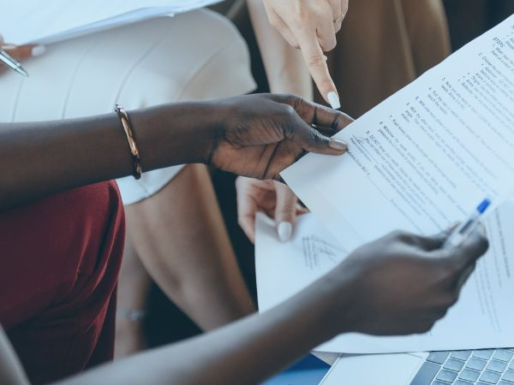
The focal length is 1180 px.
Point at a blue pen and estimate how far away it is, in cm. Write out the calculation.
Location: (466, 226)
Edges: (447, 247), (488, 199)
Apparent size = sqrt((488 - 447)^2 + (247 - 199)^2) = 63 px
Physical size ≈ 4.9 cm
Distance = focal length * physical size / apparent size = 1180 * 4.9 / 63 = 91.8 cm
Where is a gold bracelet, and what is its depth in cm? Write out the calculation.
Location: (130, 140)
Edges: (119, 104), (140, 177)
Apparent size = sqrt((140 - 119)^2 + (177 - 104)^2) = 76 px
Physical size ≈ 6.8 cm
Distance = focal length * physical size / apparent size = 1180 * 6.8 / 76 = 105.6 cm
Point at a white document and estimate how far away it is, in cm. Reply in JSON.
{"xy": [480, 307], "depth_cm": 104.3}
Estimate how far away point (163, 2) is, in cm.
124.6
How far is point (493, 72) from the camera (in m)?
1.014
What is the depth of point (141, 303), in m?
1.395
